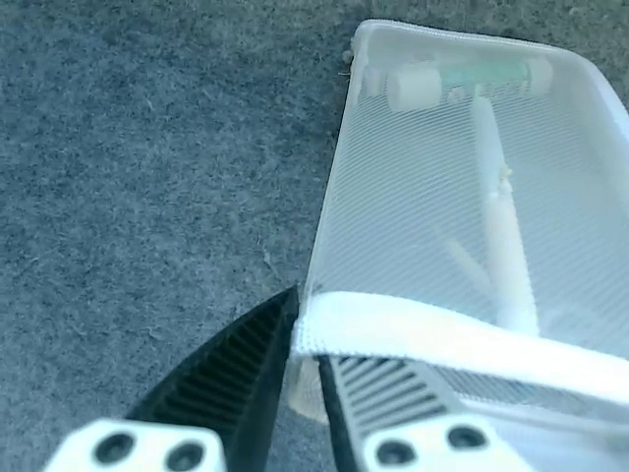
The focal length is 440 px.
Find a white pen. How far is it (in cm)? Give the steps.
Pixel: (501, 226)
Endpoints: (482, 216), (515, 211)
Apparent size = √((515 − 482)² + (216 − 211)²) = 33 px
True size ≈ 1.8 cm
Depth = focal length × true size / apparent size = 440 × 1.8 / 33 = 24.0 cm
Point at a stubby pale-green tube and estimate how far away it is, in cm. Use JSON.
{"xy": [462, 81], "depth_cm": 24.1}
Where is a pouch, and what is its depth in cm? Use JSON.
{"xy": [432, 188], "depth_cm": 24.1}
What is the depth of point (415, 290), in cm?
23.5
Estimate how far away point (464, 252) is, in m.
0.238
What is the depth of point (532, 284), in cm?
23.5
